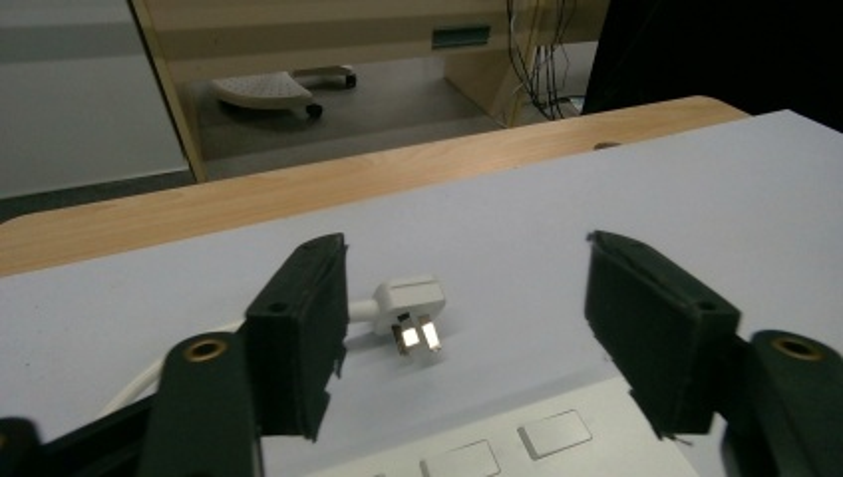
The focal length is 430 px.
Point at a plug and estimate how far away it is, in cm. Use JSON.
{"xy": [402, 309], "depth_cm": 22.0}
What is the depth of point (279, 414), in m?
0.07
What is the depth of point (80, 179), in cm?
118.5
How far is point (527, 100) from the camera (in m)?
1.72
